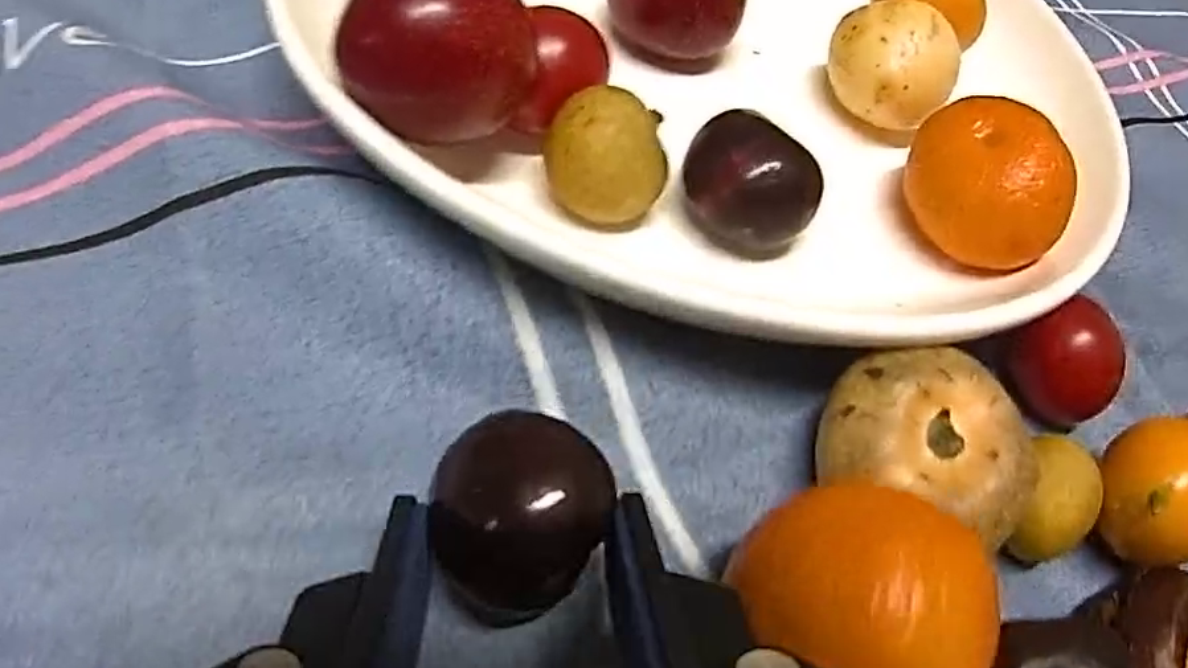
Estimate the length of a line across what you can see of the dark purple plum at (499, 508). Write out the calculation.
Actual span ~ 2.6 cm
Edges: (436, 471), (588, 561)
Apparent span = sqrt((588 - 436)**2 + (561 - 471)**2) = 177 px
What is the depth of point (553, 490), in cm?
11.1
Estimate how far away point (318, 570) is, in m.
0.132
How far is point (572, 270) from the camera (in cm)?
13.9
